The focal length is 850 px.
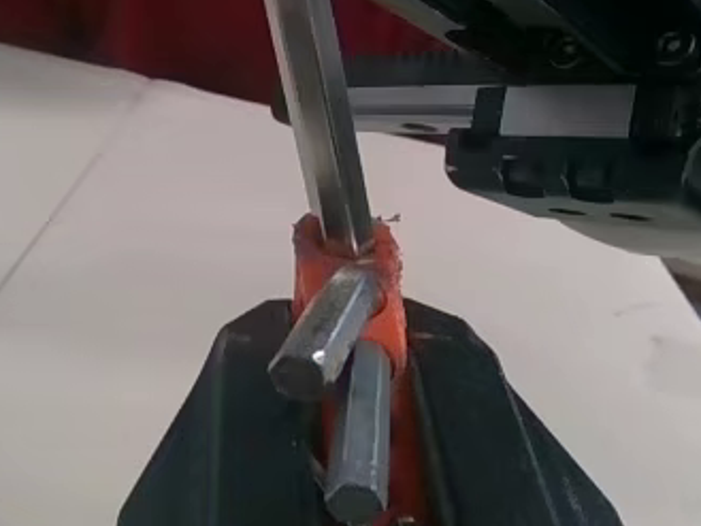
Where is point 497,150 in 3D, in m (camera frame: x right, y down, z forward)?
(0.020, -0.015, 0.116)

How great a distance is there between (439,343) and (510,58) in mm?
46

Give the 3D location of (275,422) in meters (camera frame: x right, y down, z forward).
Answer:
(-0.006, 0.013, 0.068)

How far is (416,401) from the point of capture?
0.241 feet

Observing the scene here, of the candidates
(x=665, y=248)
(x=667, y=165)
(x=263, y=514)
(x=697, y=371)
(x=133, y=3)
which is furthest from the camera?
(x=133, y=3)

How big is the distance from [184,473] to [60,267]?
0.354 m

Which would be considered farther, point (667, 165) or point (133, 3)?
point (133, 3)

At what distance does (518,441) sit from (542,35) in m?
0.053

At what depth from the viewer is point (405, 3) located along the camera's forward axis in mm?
96

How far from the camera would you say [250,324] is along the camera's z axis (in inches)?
3.11

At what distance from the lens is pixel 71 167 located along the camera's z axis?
1.595 ft

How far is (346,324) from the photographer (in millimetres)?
68

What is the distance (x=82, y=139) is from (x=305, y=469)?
19.85 inches

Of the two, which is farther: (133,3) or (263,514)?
(133,3)

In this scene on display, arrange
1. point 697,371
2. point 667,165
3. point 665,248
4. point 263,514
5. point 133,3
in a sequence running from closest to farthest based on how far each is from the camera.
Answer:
1. point 263,514
2. point 667,165
3. point 665,248
4. point 697,371
5. point 133,3

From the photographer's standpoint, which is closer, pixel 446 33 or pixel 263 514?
pixel 263 514

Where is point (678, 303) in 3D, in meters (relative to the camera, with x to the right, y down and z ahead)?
(0.201, 0.025, 0.545)

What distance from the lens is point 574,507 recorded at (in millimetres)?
68

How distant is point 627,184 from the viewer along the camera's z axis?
4.24 inches

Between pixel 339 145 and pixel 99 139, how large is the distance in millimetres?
496

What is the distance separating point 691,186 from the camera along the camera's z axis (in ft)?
0.347

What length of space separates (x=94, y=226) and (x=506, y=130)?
355 millimetres

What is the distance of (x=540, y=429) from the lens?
0.244 feet
